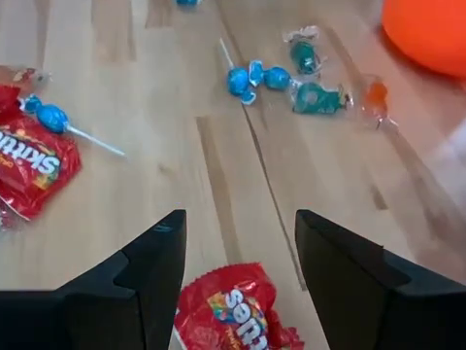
[request] from the fingertips to the red candy packet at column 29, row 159, what's the x, y, z offset in centimeters? axes are x right, y up, z forward.
[reply] (-14.4, 2.7, 11.3)
[request] Using the camera axes x right, y up, z forward, what are the x, y, z coordinates of the blue lollipop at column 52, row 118 in centimeters?
[reply] (-12.7, 4.2, 24.1)
